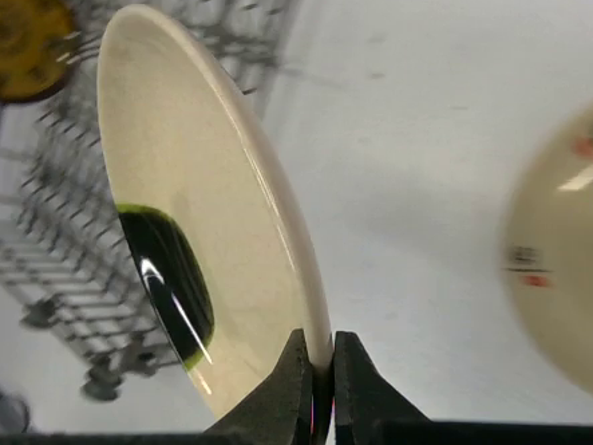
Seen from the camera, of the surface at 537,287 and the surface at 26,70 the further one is the surface at 26,70.
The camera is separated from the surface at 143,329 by 51.2cm.
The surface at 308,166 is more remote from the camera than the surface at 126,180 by 19.3cm.
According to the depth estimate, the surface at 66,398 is 60.1cm from the camera.
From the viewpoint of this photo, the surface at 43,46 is 60.1cm away.
